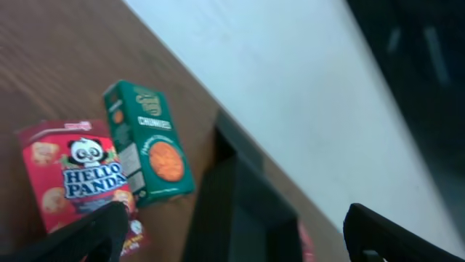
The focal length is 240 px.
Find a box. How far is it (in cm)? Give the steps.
Pixel: (142, 130)
Opposite edges: (126, 81), (166, 198)
Size in pixels = sqrt((166 - 126)^2 + (198 - 81)^2) = 124 px
Real size: about 16.3 cm
Distance = focal length * real size / size in pixels = 240 * 16.3 / 124 = 31.5 cm
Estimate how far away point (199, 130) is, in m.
0.490
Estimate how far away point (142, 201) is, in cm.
26.1
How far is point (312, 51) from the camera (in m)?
0.585
